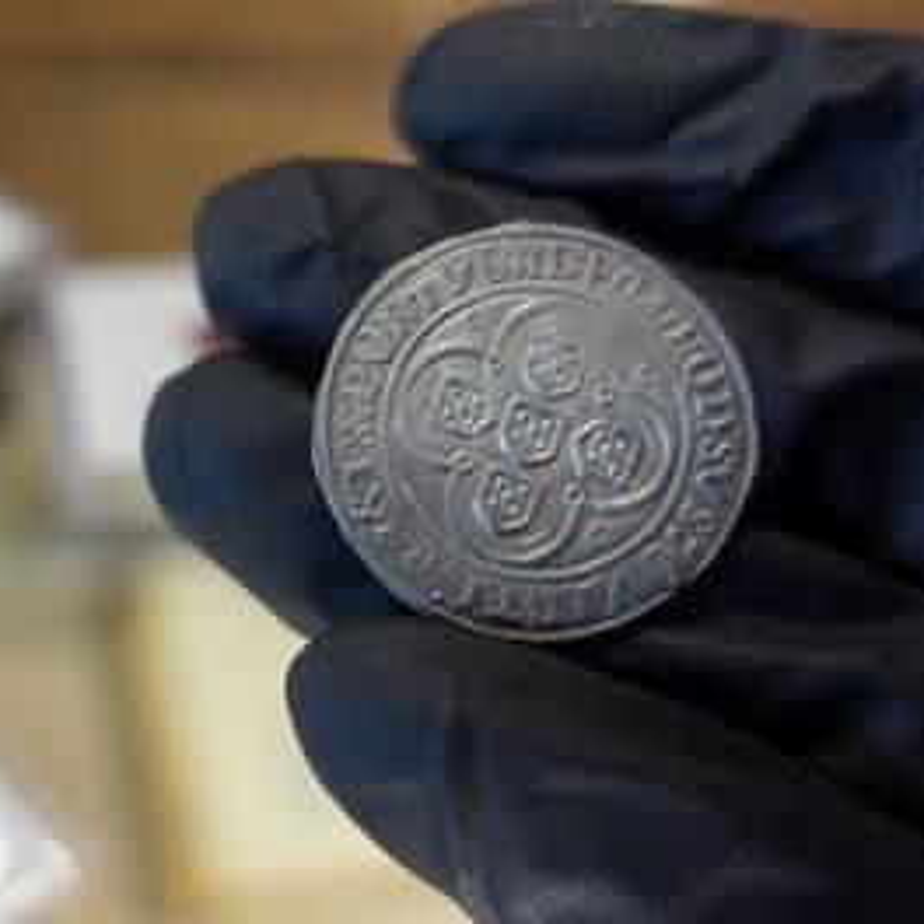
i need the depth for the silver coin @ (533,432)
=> The distance between the lens and the silver coin @ (533,432) is 6.1 in.
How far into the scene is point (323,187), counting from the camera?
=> The depth at point (323,187) is 6.5 in.
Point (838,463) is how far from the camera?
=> Point (838,463) appears at a camera distance of 6.3 in.
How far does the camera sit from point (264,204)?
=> Seen from the camera, point (264,204) lies at a depth of 6.6 in.
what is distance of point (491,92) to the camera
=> The camera is separated from point (491,92) by 6.5 in.
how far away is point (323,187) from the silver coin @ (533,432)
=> The direct distance between the silver coin @ (533,432) and point (323,187) works out to 1.0 in.
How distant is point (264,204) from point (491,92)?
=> Straight-line distance, point (491,92) to point (264,204): 0.8 in.
